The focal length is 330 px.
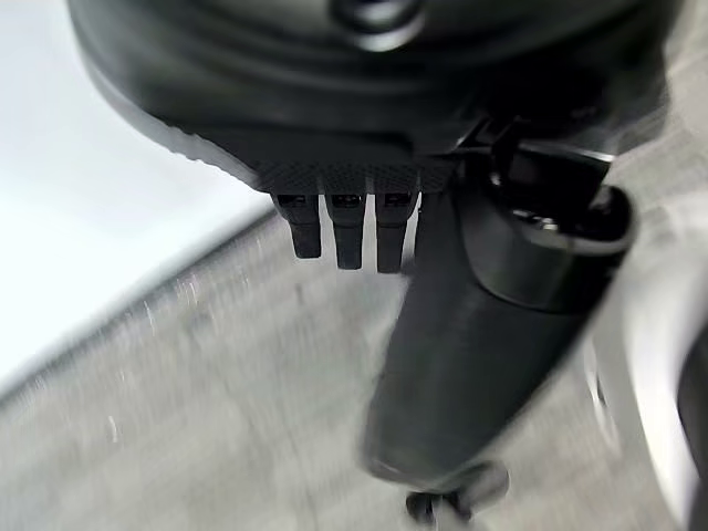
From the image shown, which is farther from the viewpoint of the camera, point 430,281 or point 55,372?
point 55,372

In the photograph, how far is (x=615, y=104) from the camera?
0.273 feet

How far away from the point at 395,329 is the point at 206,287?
62.4cm

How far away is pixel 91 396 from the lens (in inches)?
24.37

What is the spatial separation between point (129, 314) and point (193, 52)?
2.358 ft

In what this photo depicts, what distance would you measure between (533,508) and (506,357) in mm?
754

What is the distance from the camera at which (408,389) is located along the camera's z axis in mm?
79

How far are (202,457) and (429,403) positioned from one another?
0.702m

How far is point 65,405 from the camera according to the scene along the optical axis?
0.618 m

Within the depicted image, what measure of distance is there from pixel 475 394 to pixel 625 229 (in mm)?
43

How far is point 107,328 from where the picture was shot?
0.616 meters

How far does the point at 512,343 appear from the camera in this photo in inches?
2.54

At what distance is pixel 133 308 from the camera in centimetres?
61.9

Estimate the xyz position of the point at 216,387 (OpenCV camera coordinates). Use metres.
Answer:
(-0.286, 0.203, 0.623)

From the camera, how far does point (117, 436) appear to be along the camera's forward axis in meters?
0.620

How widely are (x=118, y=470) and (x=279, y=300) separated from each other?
0.433m

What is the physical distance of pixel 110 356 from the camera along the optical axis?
2.031ft

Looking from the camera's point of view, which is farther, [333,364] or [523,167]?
[333,364]

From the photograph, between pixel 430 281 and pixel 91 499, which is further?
pixel 91 499

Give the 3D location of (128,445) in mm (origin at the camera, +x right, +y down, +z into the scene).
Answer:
(-447, 309, 620)

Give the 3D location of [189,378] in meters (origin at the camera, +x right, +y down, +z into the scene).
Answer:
(-0.335, 0.187, 0.622)
